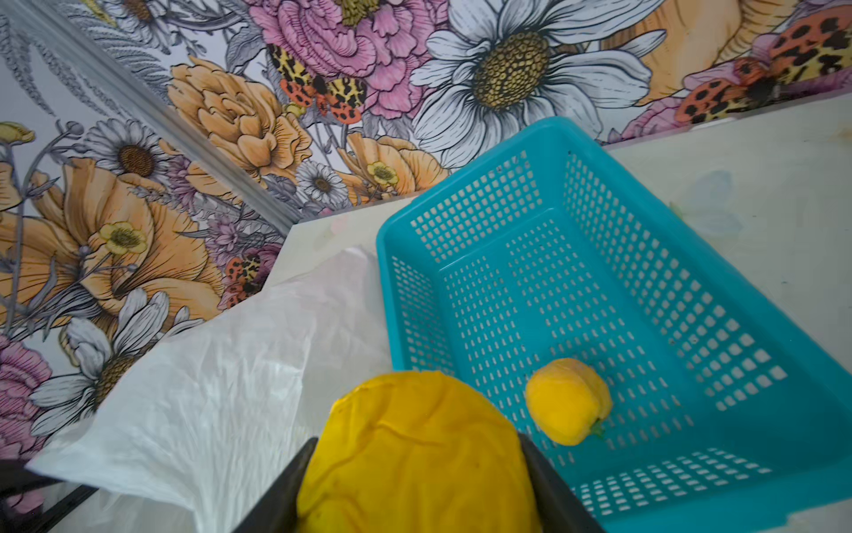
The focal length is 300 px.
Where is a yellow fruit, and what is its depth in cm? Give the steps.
Pixel: (415, 452)
Edges: (314, 452), (522, 452)
Apparent size = 522 − 314 = 208 px
Real size ≈ 5.2 cm
Depth = focal length × real size ÷ apparent size = 300 × 5.2 ÷ 208 = 7.5 cm
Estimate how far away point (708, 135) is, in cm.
34.9
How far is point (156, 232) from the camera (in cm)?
59.4
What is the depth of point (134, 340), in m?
0.561
